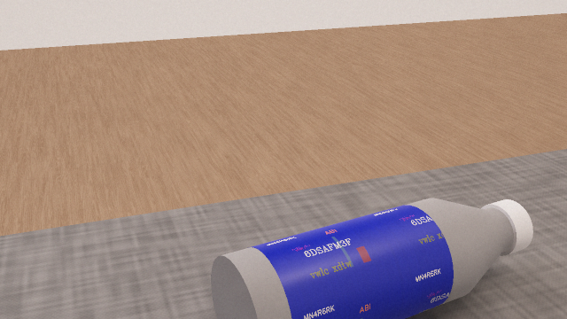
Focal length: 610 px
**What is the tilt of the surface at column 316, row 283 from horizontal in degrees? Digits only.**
47

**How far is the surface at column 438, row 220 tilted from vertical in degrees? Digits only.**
68

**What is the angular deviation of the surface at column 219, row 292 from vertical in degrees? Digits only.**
0

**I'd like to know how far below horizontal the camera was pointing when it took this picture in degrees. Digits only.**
22

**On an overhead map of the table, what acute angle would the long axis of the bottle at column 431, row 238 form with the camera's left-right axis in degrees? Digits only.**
29

